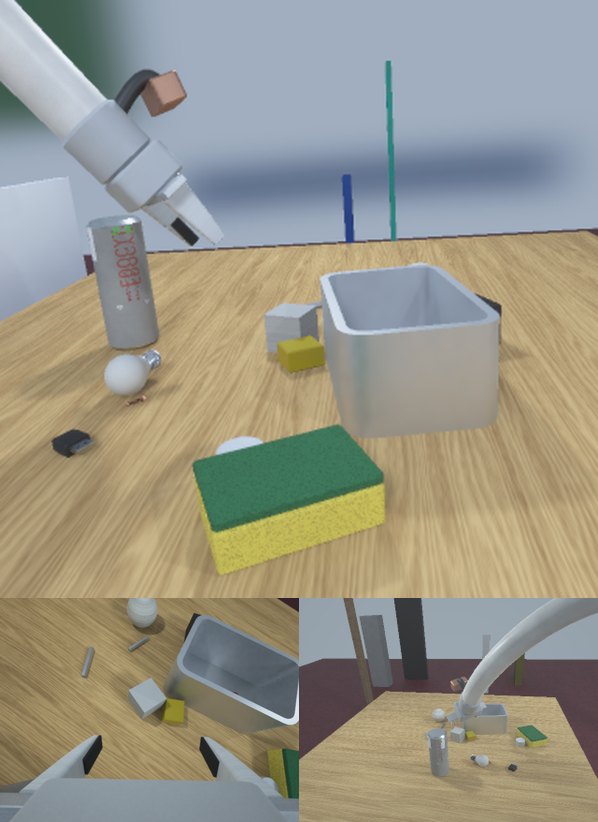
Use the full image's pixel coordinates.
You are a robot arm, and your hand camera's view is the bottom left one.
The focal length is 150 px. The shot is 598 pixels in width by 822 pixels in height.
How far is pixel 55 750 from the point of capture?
20.5 centimetres

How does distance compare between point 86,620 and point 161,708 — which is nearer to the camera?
point 161,708

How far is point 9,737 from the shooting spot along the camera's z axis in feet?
0.660

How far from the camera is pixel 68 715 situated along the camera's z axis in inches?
8.71

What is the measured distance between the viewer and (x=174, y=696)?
0.240 metres

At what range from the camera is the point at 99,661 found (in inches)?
10.03

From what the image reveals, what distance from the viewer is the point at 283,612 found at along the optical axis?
36.8 centimetres

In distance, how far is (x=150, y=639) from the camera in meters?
0.285

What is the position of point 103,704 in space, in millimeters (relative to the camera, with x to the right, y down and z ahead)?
(-71, -8, 234)

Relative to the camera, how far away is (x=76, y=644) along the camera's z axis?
258 millimetres

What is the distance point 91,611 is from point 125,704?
195mm

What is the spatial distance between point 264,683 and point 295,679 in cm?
5.6

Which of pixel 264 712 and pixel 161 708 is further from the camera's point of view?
pixel 161 708

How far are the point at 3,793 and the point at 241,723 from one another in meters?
0.255

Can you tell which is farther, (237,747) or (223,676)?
(223,676)

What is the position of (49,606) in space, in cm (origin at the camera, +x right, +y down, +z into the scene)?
(-18.0, -18.7, 27.3)

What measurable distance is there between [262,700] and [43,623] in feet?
1.304
